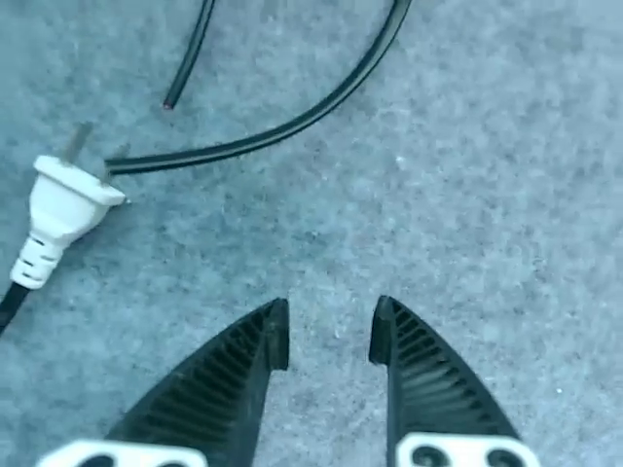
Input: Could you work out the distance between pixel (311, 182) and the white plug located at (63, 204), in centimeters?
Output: I get 7.3 cm.
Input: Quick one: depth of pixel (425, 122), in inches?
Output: The depth is 5.7 in.
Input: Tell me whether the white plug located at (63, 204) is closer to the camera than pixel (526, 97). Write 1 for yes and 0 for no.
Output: 1
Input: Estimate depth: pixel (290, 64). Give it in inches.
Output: About 5.5 in from the camera.
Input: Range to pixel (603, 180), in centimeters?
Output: Pixel (603, 180) sits about 15.2 cm away.
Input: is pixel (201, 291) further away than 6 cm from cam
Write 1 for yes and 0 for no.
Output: 1
